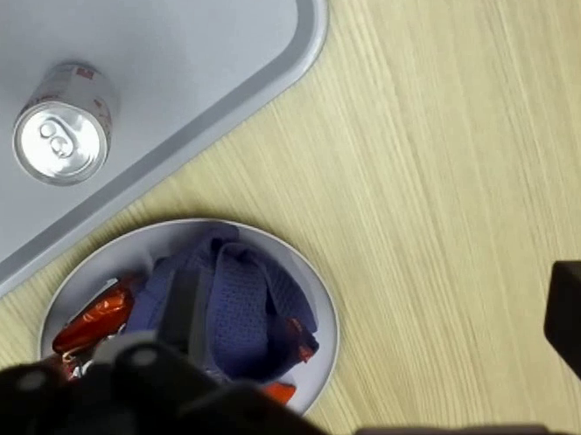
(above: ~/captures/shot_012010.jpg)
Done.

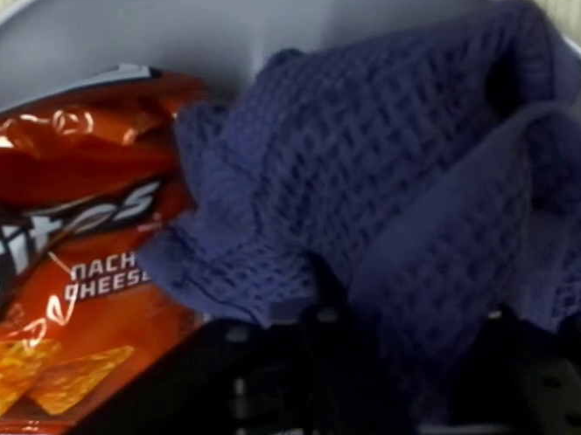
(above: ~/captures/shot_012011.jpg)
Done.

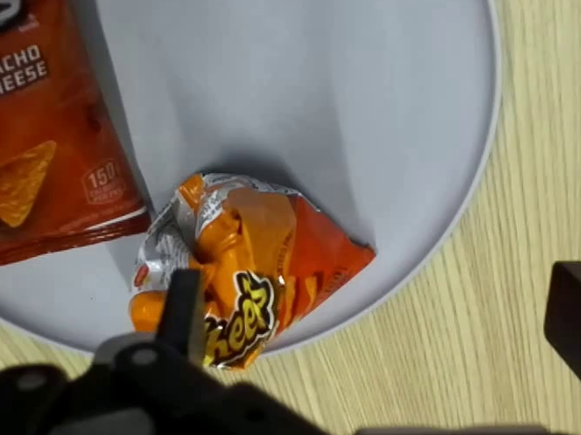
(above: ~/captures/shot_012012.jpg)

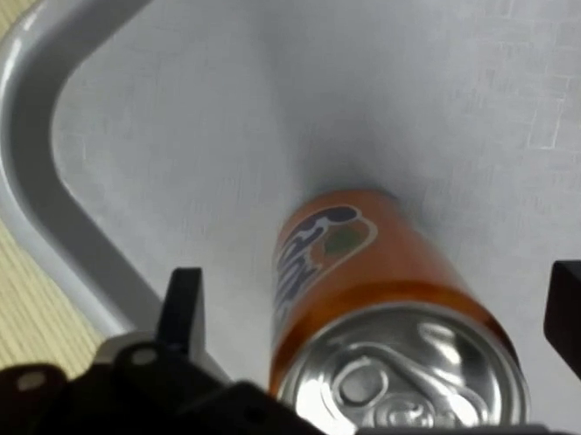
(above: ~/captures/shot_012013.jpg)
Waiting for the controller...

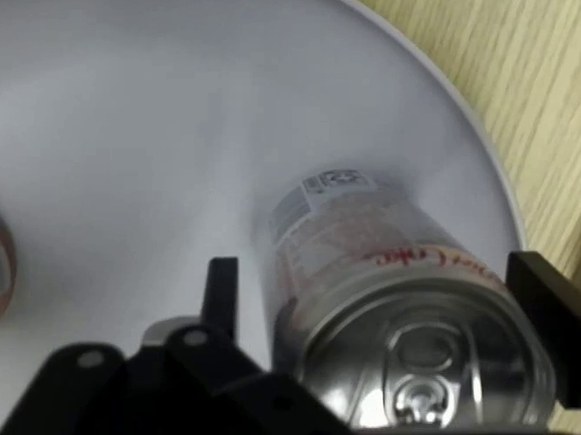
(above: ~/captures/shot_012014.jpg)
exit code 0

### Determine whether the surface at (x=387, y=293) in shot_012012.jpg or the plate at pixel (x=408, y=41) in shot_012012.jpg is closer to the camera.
the plate at pixel (x=408, y=41) in shot_012012.jpg

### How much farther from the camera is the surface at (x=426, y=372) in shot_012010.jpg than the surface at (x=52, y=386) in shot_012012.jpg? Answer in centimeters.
54.6 cm

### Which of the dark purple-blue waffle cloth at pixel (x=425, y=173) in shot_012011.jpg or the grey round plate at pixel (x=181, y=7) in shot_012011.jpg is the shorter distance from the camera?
the dark purple-blue waffle cloth

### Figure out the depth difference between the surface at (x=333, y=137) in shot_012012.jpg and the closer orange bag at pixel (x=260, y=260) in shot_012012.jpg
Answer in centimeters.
about 4.3 cm

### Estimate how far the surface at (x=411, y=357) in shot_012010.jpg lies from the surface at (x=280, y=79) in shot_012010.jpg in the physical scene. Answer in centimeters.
about 31.6 cm

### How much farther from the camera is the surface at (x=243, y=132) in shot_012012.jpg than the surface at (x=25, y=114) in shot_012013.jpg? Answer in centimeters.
5.5 cm

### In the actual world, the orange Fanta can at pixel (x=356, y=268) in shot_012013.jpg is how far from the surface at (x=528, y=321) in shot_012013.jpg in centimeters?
about 12.3 cm

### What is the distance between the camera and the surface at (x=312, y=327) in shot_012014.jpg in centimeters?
about 13.2 cm

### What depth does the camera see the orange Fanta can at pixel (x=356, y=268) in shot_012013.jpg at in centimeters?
about 15.0 cm

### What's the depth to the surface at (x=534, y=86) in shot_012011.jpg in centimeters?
about 13.7 cm

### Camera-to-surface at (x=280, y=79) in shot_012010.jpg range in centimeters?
about 47.6 cm

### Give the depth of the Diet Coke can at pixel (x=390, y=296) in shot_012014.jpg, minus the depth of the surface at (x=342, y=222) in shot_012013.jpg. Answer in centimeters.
-5.8 cm

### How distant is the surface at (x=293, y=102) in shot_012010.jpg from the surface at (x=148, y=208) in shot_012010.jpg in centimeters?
about 14.5 cm

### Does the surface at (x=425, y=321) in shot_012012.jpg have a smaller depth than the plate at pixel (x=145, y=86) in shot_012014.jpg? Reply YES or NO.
NO

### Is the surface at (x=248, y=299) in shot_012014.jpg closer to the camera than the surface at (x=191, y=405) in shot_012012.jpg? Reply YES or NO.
NO

